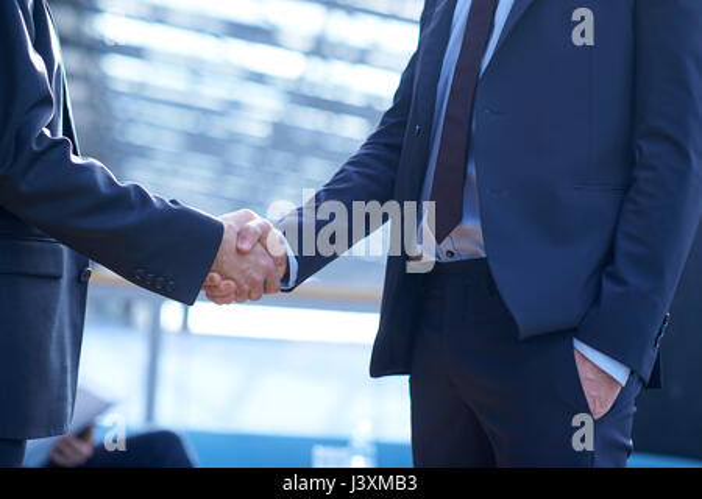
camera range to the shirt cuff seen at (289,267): 74.3 inches
